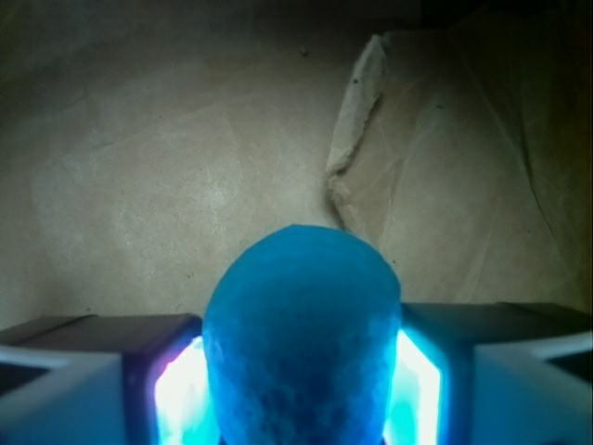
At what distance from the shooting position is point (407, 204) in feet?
0.226

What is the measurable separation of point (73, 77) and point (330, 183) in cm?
6.6

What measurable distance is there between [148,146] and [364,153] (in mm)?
50

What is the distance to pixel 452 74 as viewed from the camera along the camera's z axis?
73mm

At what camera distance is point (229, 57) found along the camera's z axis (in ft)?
0.243

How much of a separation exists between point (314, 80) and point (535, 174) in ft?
0.197

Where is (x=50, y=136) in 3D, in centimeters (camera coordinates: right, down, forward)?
(-5.4, -2.1, 6.7)

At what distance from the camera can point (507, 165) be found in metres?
0.072

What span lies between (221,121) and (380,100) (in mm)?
38

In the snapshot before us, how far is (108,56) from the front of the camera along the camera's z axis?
69mm

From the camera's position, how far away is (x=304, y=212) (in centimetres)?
6.9

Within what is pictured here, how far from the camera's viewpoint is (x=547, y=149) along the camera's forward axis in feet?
0.231

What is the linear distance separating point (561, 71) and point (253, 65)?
7.6cm

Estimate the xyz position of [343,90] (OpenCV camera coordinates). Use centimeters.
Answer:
(1.5, -3.4, 7.6)

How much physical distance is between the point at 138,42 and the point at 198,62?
15 mm

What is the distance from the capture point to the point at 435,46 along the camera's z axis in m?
0.073

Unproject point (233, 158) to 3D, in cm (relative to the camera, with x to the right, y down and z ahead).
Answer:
(-1.1, -1.6, 7.1)

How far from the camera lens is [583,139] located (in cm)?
6.8
